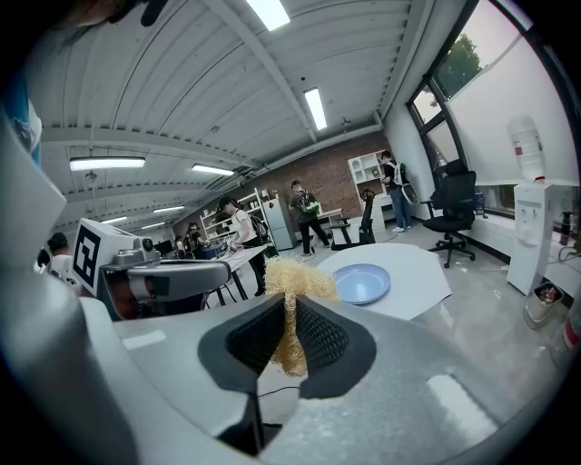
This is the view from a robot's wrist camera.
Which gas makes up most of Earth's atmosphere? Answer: Nitrogen
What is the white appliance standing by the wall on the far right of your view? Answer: A water dispenser
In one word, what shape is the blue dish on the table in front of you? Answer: Round
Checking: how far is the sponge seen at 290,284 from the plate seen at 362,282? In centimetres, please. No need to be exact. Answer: about 49 cm
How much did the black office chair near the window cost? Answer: Can't tell from a photo
